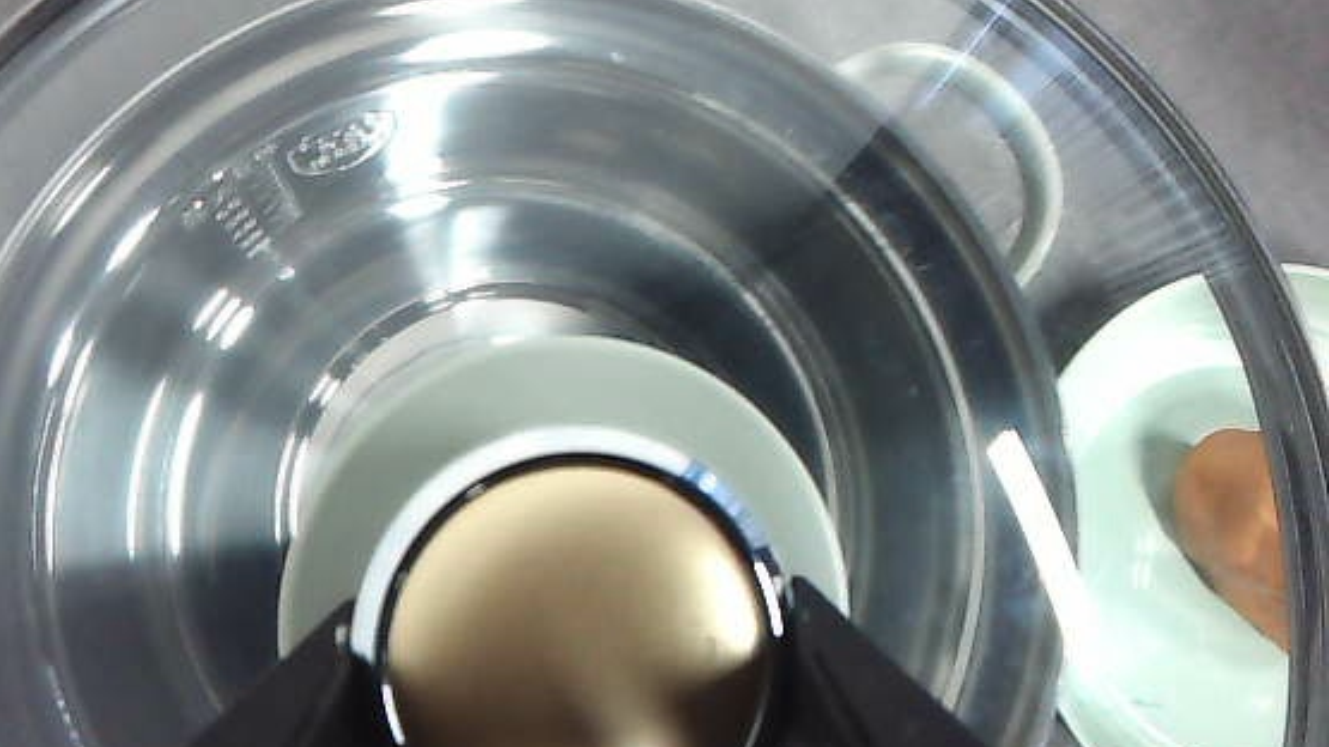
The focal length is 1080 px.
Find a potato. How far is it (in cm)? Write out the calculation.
Location: (1246, 513)
Endpoints: (1211, 433), (1241, 615)
Size in pixels = √((1241 - 1211)² + (615 - 433)²) = 184 px
Physical size ≈ 6.5 cm
Distance from the camera = focal length × physical size / size in pixels = 1080 × 6.5 / 184 = 38.2 cm
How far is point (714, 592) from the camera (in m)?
0.110
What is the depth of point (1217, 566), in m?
0.368
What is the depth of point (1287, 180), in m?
0.419
